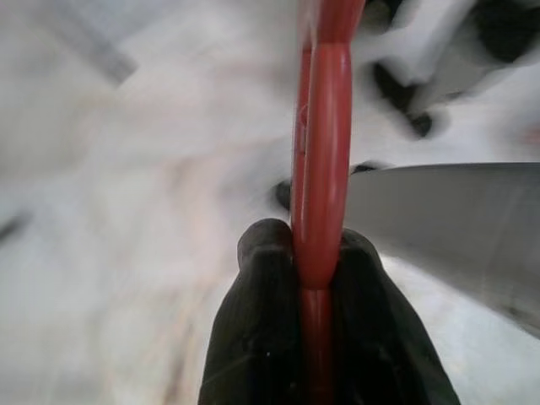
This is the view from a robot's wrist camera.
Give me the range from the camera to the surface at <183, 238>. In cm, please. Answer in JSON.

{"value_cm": 69.8}

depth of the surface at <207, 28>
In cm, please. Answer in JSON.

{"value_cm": 72.4}

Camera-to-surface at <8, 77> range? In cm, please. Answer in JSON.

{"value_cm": 80.0}

